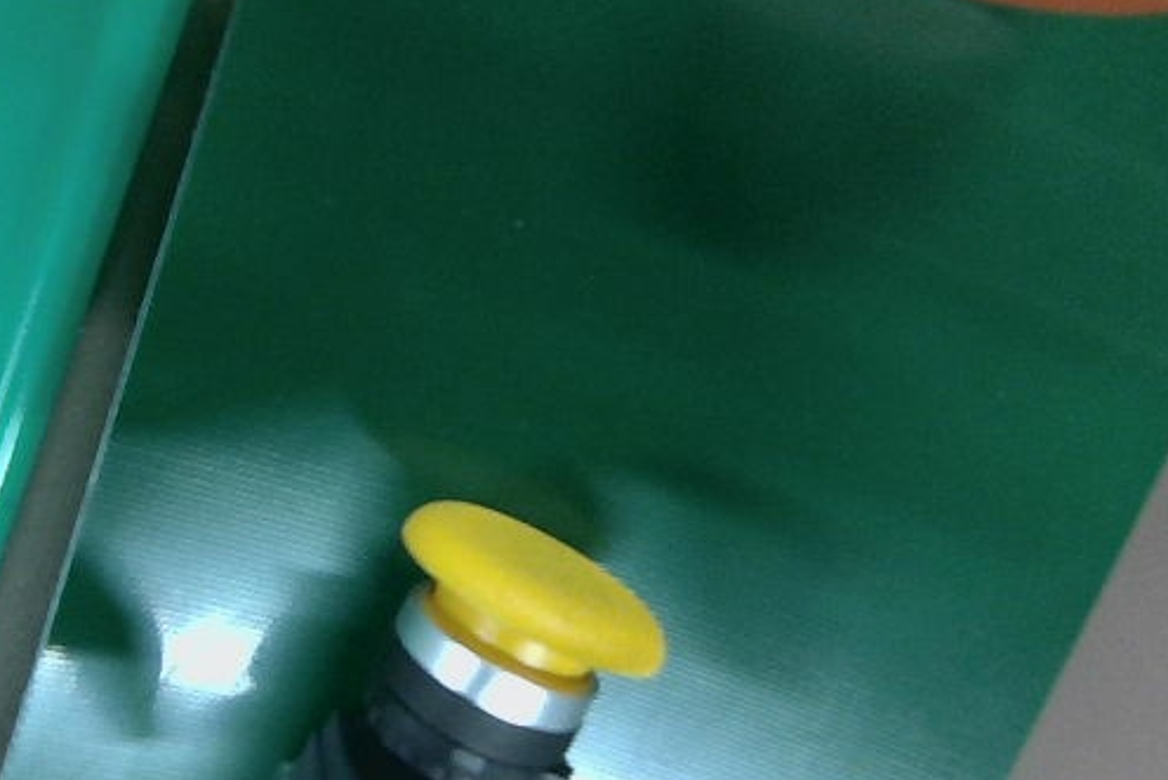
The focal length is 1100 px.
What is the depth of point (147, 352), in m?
0.153
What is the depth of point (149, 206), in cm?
20.6
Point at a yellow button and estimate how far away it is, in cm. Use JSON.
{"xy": [514, 587], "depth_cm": 14.1}
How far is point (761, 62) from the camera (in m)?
0.149
